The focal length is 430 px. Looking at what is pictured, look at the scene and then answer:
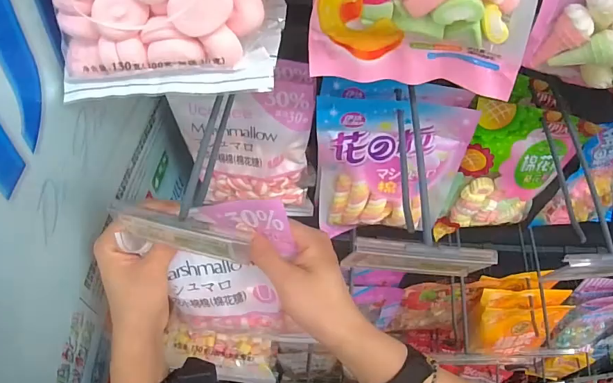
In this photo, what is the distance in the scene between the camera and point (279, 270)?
0.312 meters

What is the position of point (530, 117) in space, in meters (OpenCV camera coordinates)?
(0.235, -0.073, 0.399)

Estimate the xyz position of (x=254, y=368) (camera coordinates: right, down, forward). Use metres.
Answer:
(-0.058, 0.204, 0.461)

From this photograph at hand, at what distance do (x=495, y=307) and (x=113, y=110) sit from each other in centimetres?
56.3

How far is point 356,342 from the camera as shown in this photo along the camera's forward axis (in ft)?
1.018

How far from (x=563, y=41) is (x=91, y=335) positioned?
1.511 feet

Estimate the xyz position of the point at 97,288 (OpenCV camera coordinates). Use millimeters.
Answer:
(-187, 90, 345)

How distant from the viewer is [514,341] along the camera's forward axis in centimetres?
60.2

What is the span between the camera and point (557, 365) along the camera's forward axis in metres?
0.805

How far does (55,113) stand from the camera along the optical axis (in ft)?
0.857

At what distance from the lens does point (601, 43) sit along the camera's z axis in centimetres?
24.5

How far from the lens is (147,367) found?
0.324 meters

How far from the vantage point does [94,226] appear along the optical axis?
33.6cm

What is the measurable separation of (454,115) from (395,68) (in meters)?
0.131

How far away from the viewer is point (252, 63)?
0.255 m
